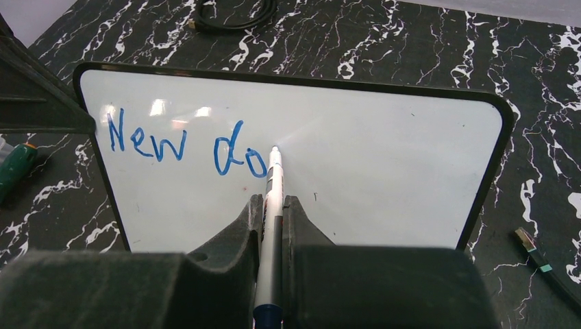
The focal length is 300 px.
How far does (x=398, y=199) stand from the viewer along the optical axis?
0.209 metres

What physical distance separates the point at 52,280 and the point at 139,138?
0.223 meters

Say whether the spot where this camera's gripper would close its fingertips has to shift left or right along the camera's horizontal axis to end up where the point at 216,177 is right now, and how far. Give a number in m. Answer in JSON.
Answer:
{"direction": "left", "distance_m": 0.050}

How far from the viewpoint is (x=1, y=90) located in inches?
7.83

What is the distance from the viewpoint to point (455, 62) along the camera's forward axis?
42.1 centimetres

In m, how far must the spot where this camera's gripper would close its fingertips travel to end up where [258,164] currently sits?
0.074

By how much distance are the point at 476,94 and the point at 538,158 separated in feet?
0.852

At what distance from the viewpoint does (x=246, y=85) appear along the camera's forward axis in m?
0.191

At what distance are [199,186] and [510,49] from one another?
0.469m

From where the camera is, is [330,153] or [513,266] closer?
[330,153]

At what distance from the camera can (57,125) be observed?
22.3 centimetres

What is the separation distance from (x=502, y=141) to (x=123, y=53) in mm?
554

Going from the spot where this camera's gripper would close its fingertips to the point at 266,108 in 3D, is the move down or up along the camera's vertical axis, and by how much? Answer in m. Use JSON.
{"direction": "up", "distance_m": 0.056}

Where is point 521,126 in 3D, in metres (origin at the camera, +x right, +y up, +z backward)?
(0.287, 0.051, -0.365)

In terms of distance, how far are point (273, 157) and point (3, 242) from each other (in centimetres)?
39.7

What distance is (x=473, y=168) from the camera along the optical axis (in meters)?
0.186

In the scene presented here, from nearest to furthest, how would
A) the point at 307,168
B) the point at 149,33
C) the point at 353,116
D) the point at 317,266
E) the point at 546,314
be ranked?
the point at 317,266
the point at 353,116
the point at 307,168
the point at 546,314
the point at 149,33

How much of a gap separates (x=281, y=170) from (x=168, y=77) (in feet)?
0.339

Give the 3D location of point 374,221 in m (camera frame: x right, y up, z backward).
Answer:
(0.062, -0.040, -0.222)

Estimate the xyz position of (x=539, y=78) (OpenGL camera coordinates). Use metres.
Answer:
(0.334, 0.120, -0.394)

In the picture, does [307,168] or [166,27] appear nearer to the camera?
[307,168]

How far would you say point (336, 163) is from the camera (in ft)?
0.675

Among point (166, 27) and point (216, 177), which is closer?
point (216, 177)

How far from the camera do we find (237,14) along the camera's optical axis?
520 millimetres

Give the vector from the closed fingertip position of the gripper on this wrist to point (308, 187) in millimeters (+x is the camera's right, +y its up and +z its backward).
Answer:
(21, 3, -70)

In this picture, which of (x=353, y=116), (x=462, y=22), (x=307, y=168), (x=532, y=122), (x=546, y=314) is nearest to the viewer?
(x=353, y=116)

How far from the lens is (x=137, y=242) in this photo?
0.951ft
